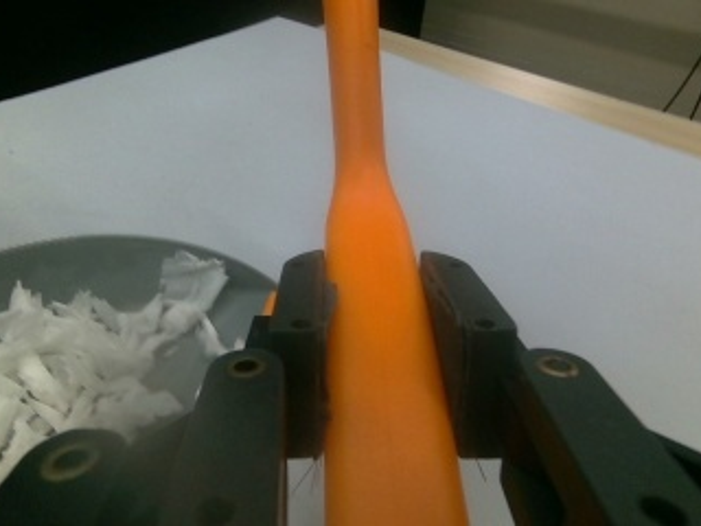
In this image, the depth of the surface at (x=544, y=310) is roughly 0.214 m.
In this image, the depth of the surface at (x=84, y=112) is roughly 0.359 m.
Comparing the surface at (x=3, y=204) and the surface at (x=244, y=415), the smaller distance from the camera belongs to the surface at (x=244, y=415).
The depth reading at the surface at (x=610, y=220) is 0.260 m.
